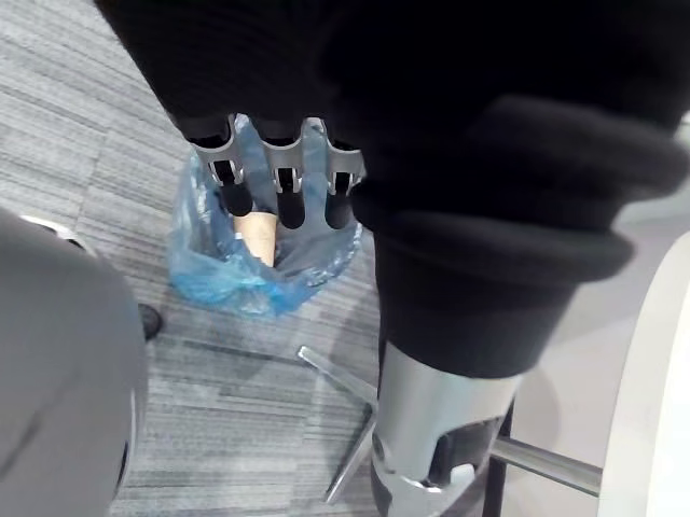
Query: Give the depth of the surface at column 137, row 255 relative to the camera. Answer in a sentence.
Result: Relative to the camera, the surface at column 137, row 255 sits at a depth of 52.0 cm.
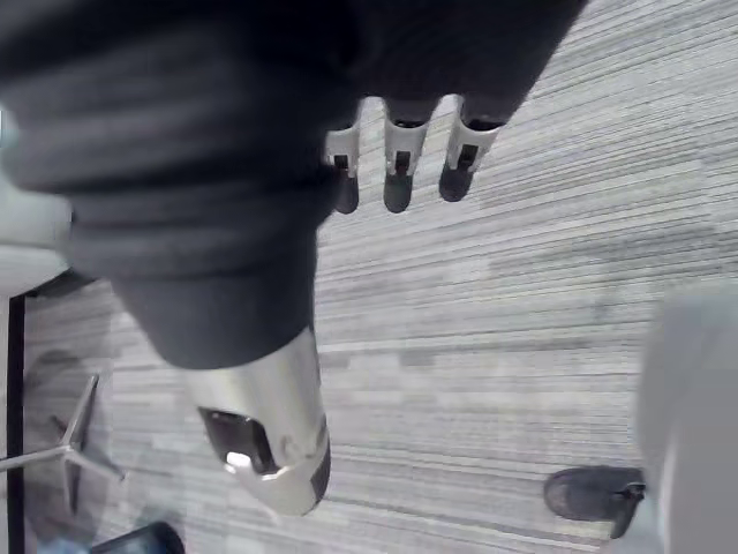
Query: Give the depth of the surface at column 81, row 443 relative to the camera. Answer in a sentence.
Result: Relative to the camera, the surface at column 81, row 443 sits at a depth of 119.2 cm.
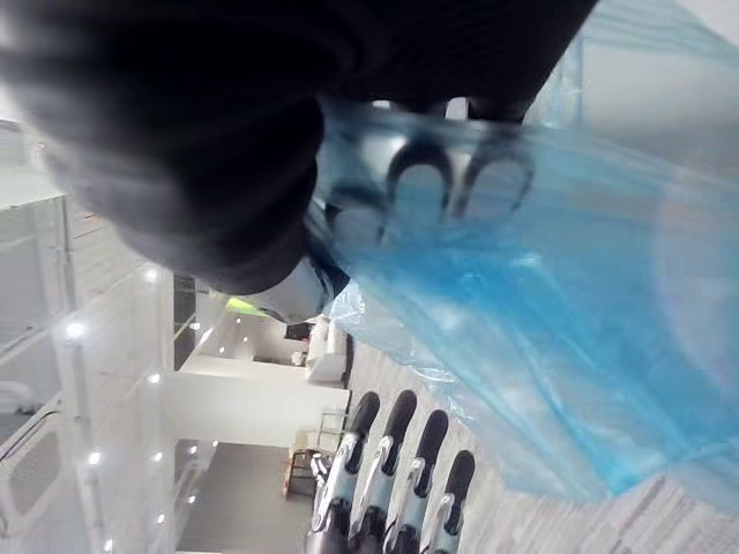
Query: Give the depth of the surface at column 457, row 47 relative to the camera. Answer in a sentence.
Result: Relative to the camera, the surface at column 457, row 47 sits at a depth of 5.9 cm.
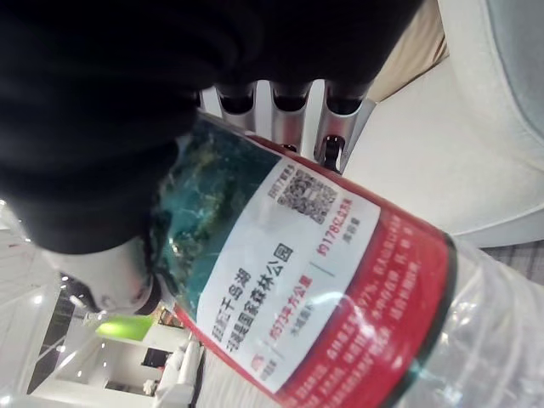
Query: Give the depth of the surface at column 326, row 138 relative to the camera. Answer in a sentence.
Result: Relative to the camera, the surface at column 326, row 138 sits at a depth of 12.3 cm.
